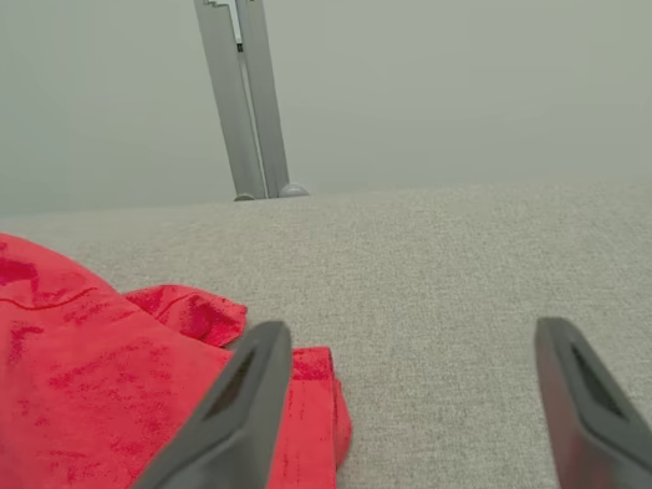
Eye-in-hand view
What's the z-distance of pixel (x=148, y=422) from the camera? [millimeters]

~225 millimeters

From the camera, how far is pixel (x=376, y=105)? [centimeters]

~70.8 centimeters

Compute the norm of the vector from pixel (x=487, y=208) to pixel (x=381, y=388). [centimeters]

~19.8 centimeters

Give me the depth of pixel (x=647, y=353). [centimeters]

~27.2 centimeters

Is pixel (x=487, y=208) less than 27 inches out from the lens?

Yes

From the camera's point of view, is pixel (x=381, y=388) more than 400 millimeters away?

No

